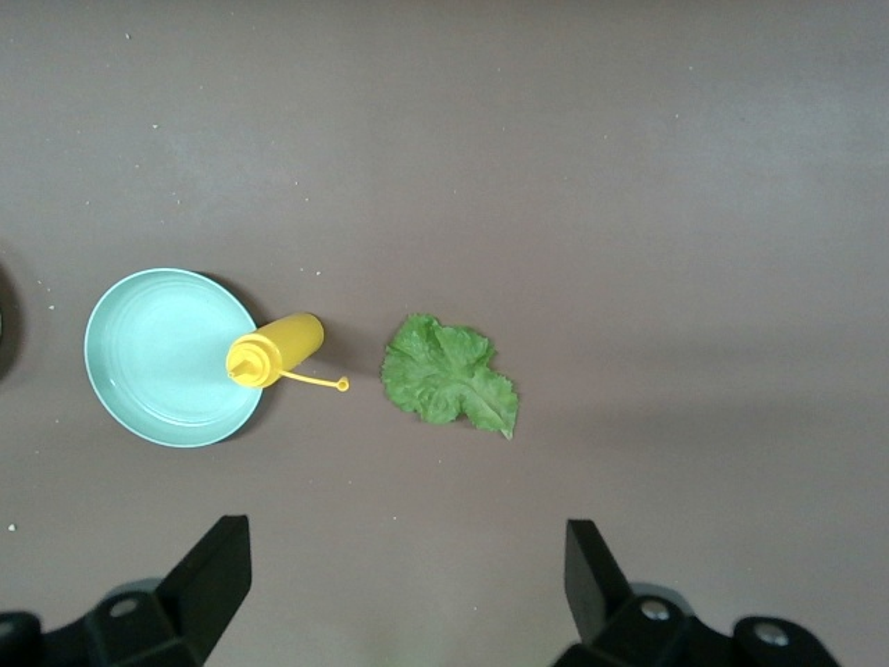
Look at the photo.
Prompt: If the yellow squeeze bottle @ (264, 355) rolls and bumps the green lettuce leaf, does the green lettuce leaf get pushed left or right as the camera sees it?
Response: right

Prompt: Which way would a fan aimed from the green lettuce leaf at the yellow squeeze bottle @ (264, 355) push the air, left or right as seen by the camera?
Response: left

